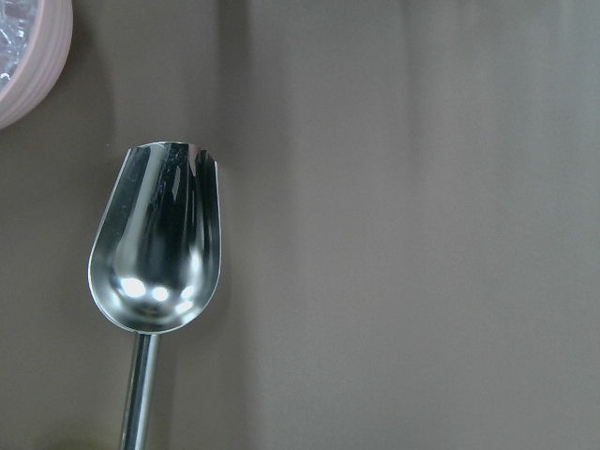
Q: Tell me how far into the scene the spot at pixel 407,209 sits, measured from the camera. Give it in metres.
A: The camera sees the spot at pixel 407,209 at a depth of 0.352 m.
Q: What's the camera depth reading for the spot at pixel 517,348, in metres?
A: The spot at pixel 517,348 lies at roughly 0.360 m from the camera.
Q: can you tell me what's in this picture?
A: a shiny metal scoop lies on a plain grayish surface, with part of a pink round container showing in the corner.
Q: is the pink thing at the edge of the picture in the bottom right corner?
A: no, it's in the top left
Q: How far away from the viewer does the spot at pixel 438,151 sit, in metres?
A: By my estimate, the spot at pixel 438,151 is 0.348 m from the camera.
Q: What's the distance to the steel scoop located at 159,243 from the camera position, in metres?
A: Looking through the camera, the steel scoop located at 159,243 is about 0.328 m away.
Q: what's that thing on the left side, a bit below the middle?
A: it's a shiny metal scoop with a long handle.
